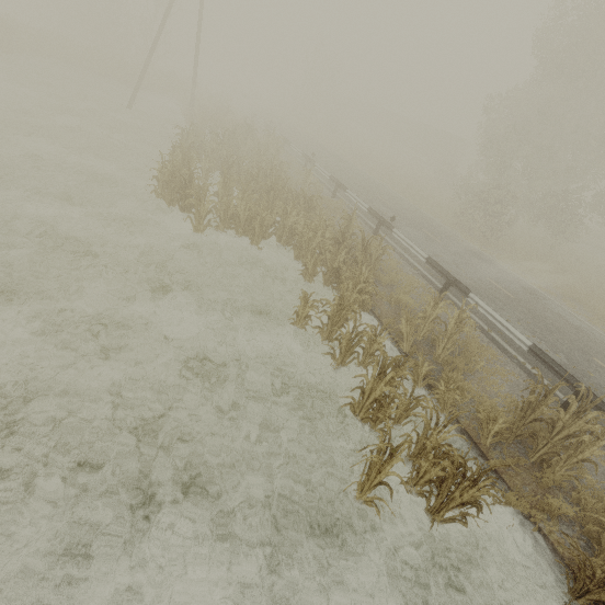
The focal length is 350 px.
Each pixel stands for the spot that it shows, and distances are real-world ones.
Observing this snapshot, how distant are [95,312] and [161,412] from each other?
2997 millimetres

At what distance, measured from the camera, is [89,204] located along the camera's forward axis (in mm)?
11527

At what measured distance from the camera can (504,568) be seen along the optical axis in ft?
17.5

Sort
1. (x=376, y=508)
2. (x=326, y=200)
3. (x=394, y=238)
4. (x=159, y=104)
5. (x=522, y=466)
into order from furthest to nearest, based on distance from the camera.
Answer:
(x=159, y=104) > (x=326, y=200) > (x=394, y=238) > (x=522, y=466) > (x=376, y=508)

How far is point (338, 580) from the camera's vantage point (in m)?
4.60

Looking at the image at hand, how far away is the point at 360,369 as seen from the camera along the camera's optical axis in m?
8.20

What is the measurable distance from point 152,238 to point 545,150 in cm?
2504

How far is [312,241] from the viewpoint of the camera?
449 inches

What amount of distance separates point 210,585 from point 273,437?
2343mm

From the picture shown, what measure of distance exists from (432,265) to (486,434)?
24.3ft

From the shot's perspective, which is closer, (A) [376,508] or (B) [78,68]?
(A) [376,508]

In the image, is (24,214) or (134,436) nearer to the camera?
(134,436)

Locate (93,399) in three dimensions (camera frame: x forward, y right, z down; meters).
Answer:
(5.89, -3.43, 1.61)

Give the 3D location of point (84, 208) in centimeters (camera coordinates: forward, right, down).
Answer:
(1120, -667, -287)

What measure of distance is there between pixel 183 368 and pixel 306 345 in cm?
301

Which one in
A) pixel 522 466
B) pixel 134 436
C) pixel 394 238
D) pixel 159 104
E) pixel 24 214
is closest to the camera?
pixel 134 436

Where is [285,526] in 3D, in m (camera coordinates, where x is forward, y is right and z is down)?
(5.01, -0.24, 3.26)

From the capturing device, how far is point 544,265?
21.1 m

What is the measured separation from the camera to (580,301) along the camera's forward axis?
17.4 m

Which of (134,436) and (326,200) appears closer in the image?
(134,436)

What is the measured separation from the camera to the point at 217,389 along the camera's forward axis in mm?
6794
